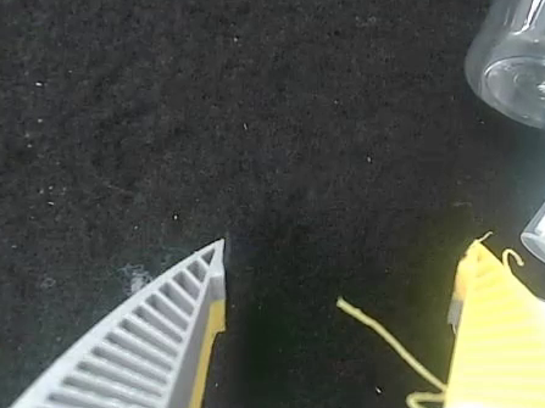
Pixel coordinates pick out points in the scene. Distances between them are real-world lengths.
Question: Let me check the distance from the spot at pixel (296, 379) to the spot at pixel (254, 3). A rough figure will do. Write numbers in words.
Answer: four inches

Question: Find the distance between the spot at pixel (296, 379) and the camera. A rough figure will do. Write numbers in words.
Answer: six inches

Question: For this image, determine the depth of the spot at pixel (129, 252). A rough figure will do. Write numbers in words.
Answer: six inches

Question: What distance separates the spot at pixel (120, 115) from the spot at pixel (48, 306)? A rough figure will do. Write numbers in words.
Answer: two inches

Question: camera to the spot at pixel (155, 188) distance pls
A rough figure will do. Write numbers in words.
Answer: six inches

Question: I want to know how far the spot at pixel (120, 115) is from the camera. A rough figure will do. Write numbers in words.
Answer: six inches

Question: Would the spot at pixel (156, 156) be more than 10 inches from the camera in this shot?
Answer: no

